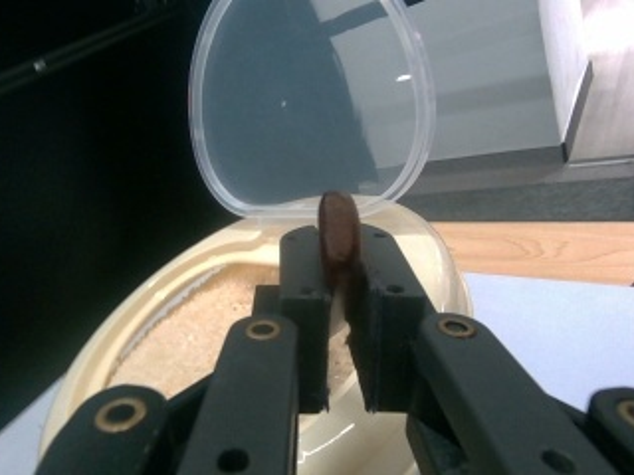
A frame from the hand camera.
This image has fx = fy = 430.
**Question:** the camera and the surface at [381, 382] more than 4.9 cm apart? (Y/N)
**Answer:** Y

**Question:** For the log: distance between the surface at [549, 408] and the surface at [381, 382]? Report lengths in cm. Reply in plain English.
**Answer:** roughly 3.1 cm

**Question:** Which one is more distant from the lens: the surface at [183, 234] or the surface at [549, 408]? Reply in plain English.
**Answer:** The surface at [183, 234] is the more distant one.

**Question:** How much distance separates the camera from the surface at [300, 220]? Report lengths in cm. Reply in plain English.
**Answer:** It's about 23.6 cm away.

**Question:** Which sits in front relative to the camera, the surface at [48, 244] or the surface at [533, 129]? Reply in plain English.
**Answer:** the surface at [48, 244]

